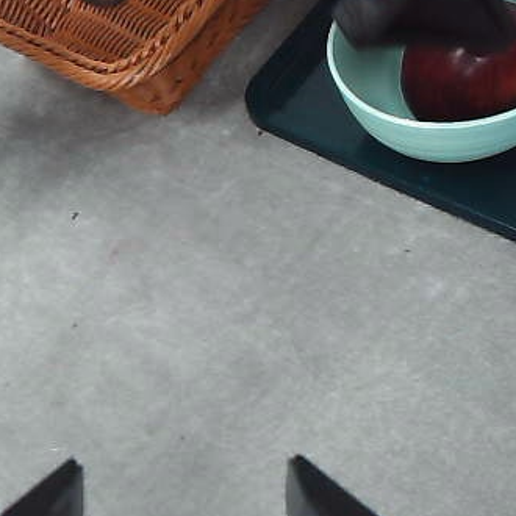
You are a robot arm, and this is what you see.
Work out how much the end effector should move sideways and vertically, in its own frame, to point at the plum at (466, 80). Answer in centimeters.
Move the gripper 12.9cm to the right and 5.4cm up.

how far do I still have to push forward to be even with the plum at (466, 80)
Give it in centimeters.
That'd be 23.3cm.

